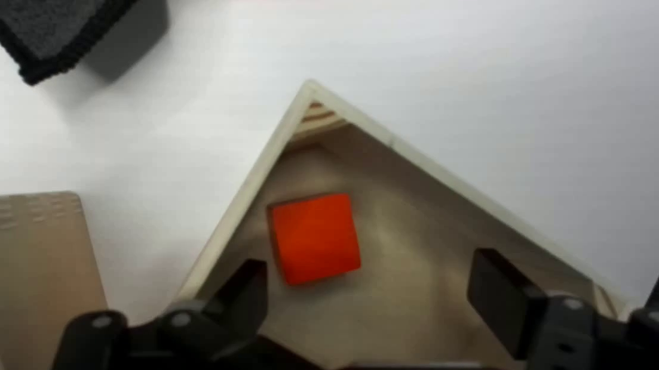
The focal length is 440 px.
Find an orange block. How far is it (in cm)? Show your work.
Location: (315, 239)
Edges: (272, 247), (356, 231)
Apparent span = sqrt((356 - 272)^2 + (247 - 231)^2) = 86 px
Actual span: about 3.5 cm
Depth = focal length * actual span / apparent span = 440 * 3.5 / 86 = 17.9 cm
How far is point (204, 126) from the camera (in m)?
0.19
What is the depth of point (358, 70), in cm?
19.2
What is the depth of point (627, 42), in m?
0.21
